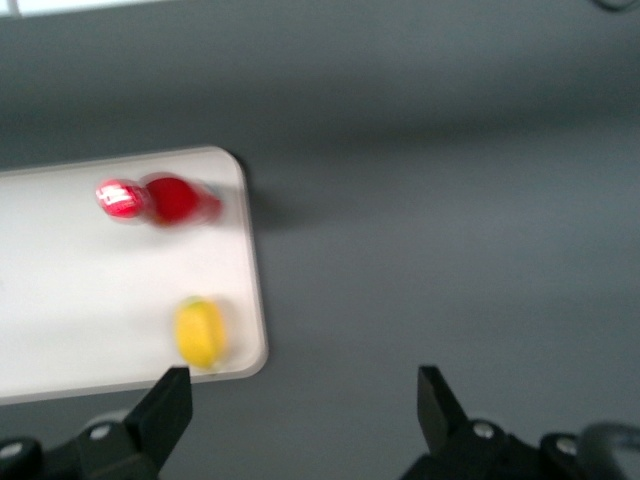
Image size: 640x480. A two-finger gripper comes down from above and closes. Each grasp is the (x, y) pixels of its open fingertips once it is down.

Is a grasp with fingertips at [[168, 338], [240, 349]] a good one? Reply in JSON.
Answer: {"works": true}

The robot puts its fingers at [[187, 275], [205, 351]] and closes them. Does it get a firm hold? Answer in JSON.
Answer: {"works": false, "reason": "finger_hits_object"}

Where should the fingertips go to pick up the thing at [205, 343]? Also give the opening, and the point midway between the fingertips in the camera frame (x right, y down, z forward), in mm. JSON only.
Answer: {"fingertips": [[166, 329], [240, 333]], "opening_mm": 85, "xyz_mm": [-137, 104, 437]}

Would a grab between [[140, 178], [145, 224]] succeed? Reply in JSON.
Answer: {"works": true}

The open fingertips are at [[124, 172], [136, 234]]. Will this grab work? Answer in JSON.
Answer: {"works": true}

